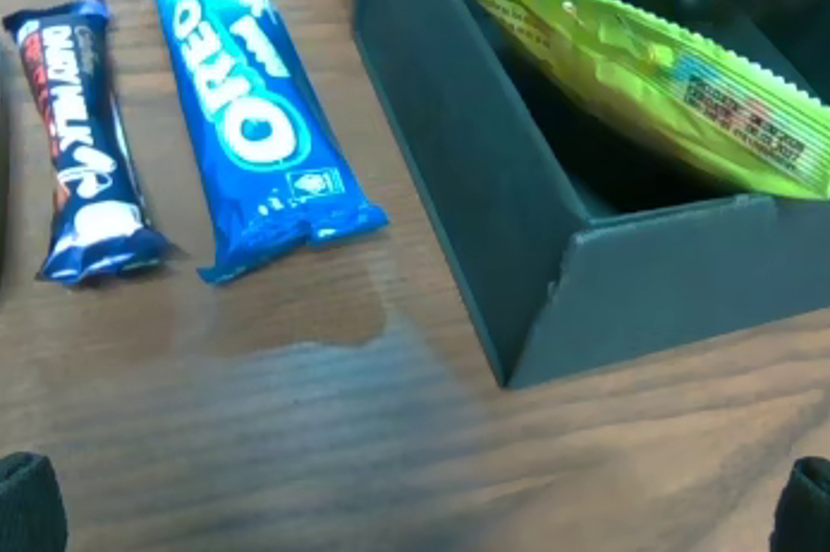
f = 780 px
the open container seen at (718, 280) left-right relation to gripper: right
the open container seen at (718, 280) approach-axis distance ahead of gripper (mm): 123
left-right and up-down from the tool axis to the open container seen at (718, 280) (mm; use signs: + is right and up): [89, -40]
